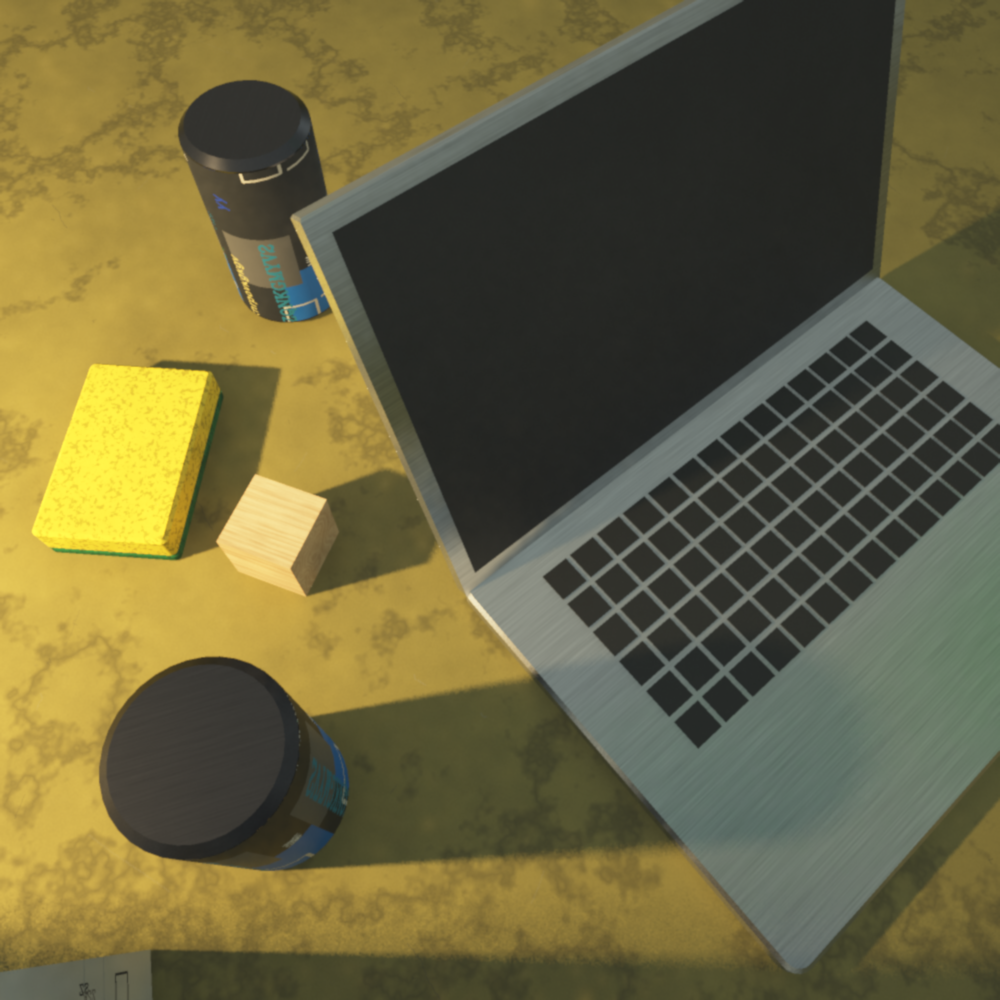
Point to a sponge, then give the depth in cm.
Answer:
[131, 463], 42.4 cm

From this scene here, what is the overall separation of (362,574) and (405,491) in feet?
0.175

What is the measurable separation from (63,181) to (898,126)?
59.2 centimetres

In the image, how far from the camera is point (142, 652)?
0.405 metres

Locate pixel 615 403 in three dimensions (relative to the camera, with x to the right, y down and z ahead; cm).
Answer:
(5.9, -4.9, 41.0)

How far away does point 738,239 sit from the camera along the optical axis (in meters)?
0.409

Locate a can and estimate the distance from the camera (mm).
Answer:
(221,769), 265 mm

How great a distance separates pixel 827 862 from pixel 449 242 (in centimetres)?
31.1

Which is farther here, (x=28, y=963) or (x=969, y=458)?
(x=969, y=458)

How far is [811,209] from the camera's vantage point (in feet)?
1.424

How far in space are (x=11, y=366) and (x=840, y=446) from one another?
48.5cm

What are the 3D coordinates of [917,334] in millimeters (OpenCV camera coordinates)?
(254, -101, 489)

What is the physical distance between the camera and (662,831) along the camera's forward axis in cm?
37.2

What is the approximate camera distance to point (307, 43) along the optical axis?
617mm

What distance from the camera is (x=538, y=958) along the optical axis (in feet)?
1.144

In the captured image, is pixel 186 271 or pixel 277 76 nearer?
pixel 186 271

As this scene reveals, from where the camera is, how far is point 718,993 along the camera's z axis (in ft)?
1.130

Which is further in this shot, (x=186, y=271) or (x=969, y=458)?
(x=186, y=271)

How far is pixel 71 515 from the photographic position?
0.410 m
